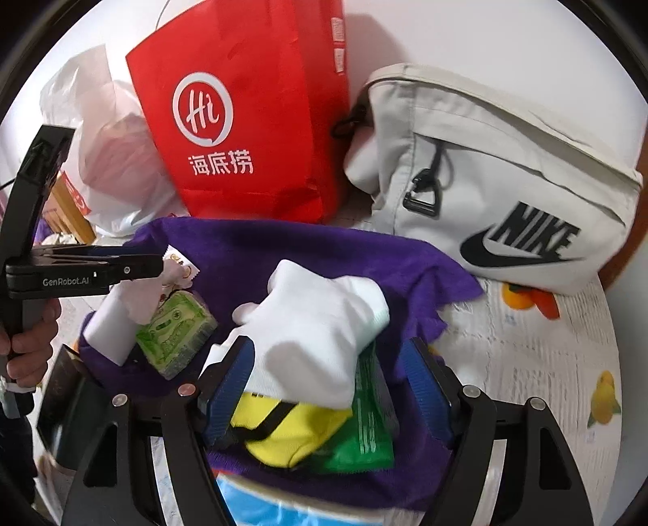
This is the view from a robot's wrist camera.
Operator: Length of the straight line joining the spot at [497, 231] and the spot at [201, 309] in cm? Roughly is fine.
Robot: 26
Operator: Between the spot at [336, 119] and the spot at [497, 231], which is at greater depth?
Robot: spot at [336, 119]
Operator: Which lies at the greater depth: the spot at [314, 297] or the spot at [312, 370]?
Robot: spot at [314, 297]
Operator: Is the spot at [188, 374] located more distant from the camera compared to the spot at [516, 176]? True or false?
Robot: true
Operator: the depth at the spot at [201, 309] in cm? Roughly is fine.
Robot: 20
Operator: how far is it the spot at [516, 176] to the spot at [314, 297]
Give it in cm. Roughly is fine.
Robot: 18
